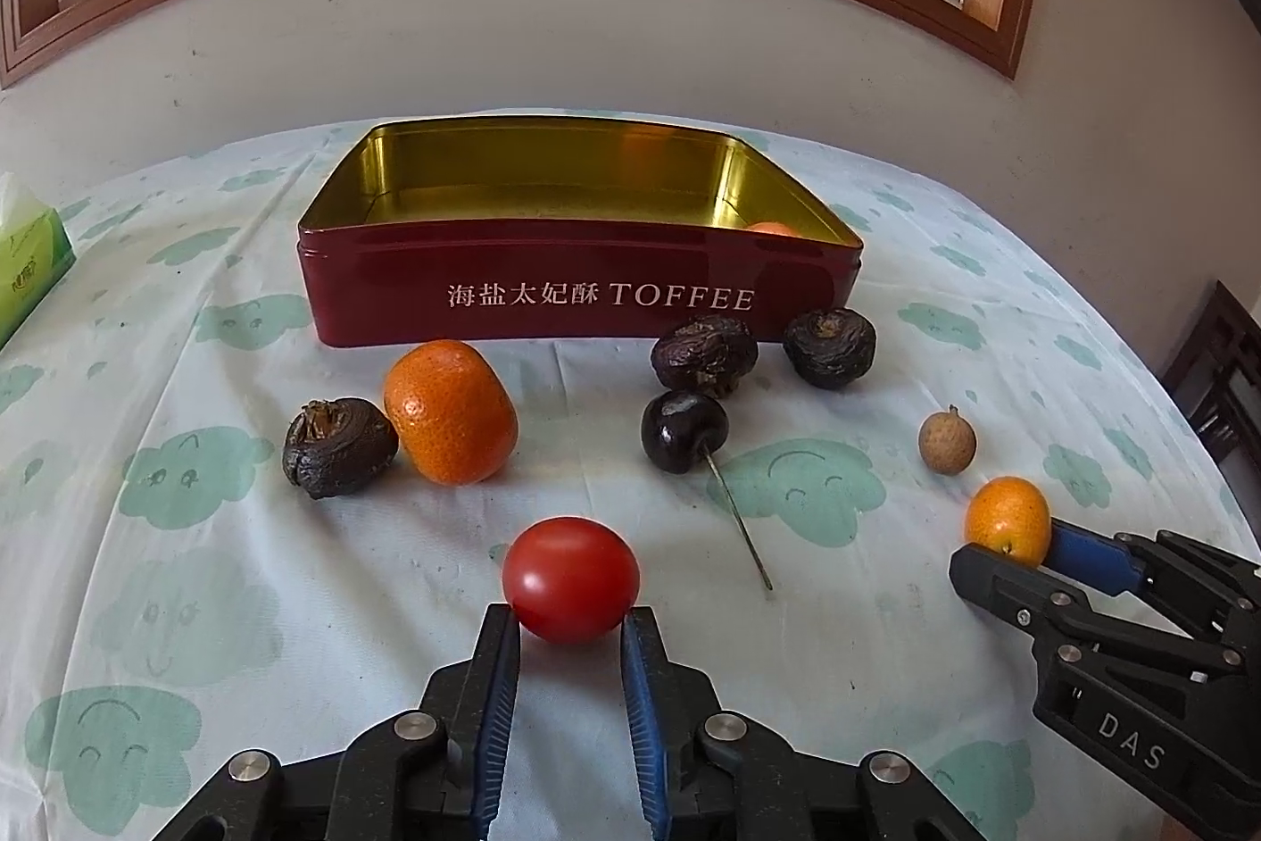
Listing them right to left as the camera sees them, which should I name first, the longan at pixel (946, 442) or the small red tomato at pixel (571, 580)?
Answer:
the longan
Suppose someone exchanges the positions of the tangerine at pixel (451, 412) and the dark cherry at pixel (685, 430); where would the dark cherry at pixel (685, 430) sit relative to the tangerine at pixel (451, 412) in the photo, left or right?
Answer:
left
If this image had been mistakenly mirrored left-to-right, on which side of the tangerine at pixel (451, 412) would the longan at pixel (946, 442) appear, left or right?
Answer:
left
